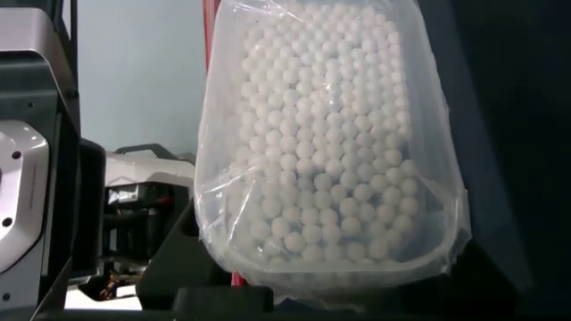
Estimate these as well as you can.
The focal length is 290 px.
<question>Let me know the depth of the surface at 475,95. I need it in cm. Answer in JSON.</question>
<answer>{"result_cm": 17.3}</answer>
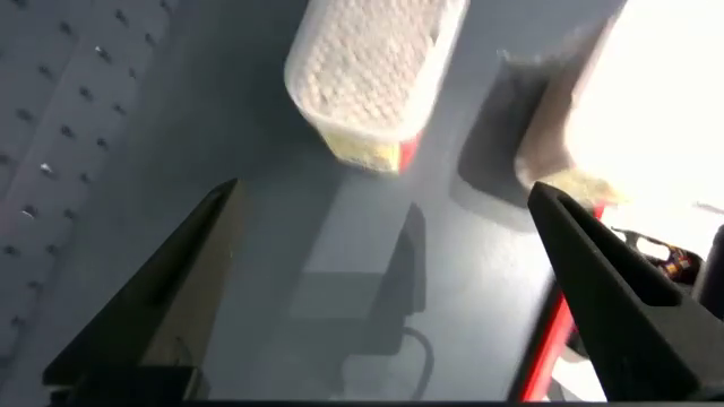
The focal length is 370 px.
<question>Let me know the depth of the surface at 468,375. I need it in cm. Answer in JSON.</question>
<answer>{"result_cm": 21.1}</answer>
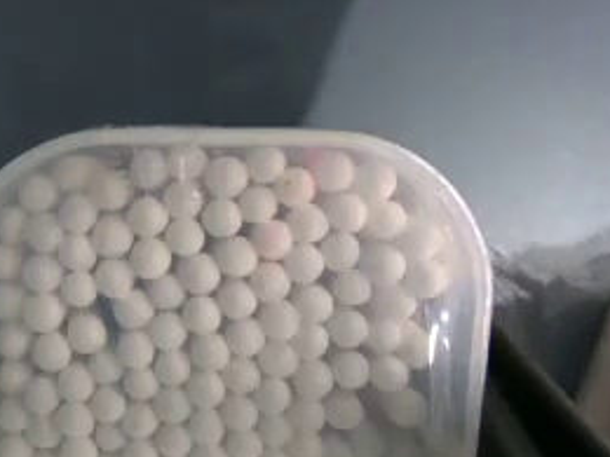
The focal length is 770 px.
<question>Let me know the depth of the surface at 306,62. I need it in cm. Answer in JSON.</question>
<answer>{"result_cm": 23.6}</answer>
